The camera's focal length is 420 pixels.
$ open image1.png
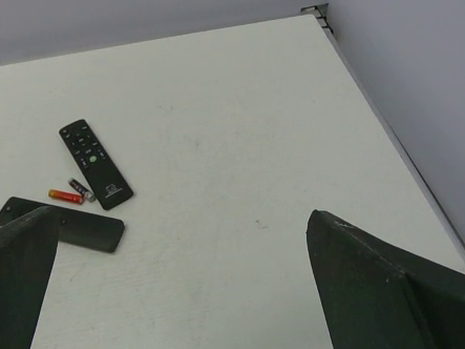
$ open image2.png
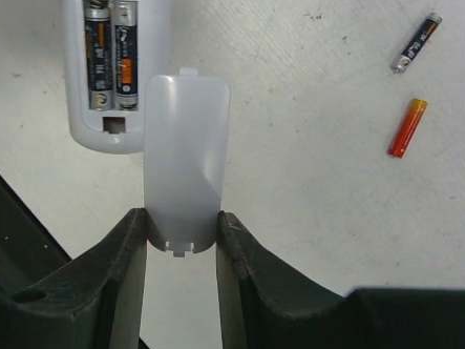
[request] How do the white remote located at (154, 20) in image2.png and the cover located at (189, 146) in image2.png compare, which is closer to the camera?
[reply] Should be the cover.
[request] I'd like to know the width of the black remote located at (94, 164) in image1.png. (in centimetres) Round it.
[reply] 4 cm, roughly.
